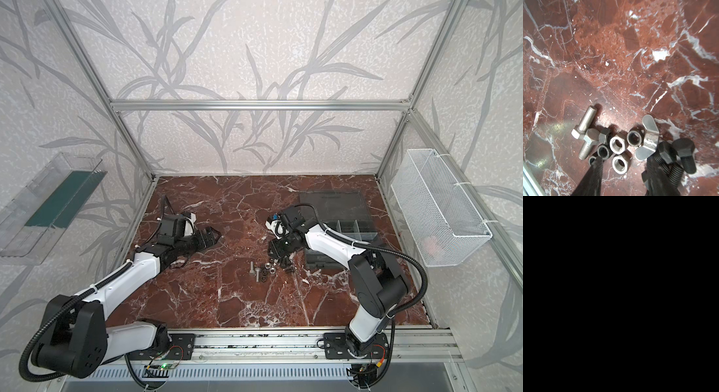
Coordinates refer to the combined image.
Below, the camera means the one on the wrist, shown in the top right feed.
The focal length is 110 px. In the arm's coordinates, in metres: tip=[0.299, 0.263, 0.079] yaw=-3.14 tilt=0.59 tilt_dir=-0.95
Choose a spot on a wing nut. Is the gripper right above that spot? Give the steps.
Wing nut: at (649, 136)
Spot straight below the gripper: (639, 140)
Gap right in the picture ~ 0.013 m
Gap up in the picture ~ 0.008 m
Picture right, in the arm's axes = (cos(yaw), sin(yaw)) = (cos(-3.14), sin(-3.14)) = (-1.000, -0.002)
Picture up, in the arm's axes = (-sin(yaw), cos(yaw)) = (0.002, -1.000)
Move = gap right * picture right + gap up * picture up = 0.013 * (-1.000, -0.002) + 0.008 * (0.002, -1.000) = (-0.013, -0.008) m
Target = tip + move = (0.299, 0.263) + (-0.013, -0.008) = (0.286, 0.255) m
Length of the move = sqrt((-0.013)**2 + (-0.008)**2) = 0.015 m
Lined up (within 0.02 m)? 0.015 < 0.02, so yes
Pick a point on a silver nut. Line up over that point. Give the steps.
Silver nut: at (619, 164)
Spot straight below the gripper: (639, 140)
Gap right in the picture ~ -0.032 m
Gap up in the picture ~ -0.041 m
Picture right, in the arm's axes = (cos(yaw), sin(yaw)) = (cos(-3.14), sin(-3.14)) = (-1.000, -0.002)
Picture up, in the arm's axes = (-sin(yaw), cos(yaw)) = (0.002, -1.000)
Move = gap right * picture right + gap up * picture up = -0.032 * (-1.000, -0.002) + (-0.041) * (0.002, -1.000) = (0.032, 0.041) m
Target = tip + move = (0.299, 0.263) + (0.032, 0.041) = (0.331, 0.304) m
Length of the move = sqrt(0.032**2 + 0.041**2) = 0.052 m
Already lined up (within 0.02 m)? 0.052 >= 0.02, so no
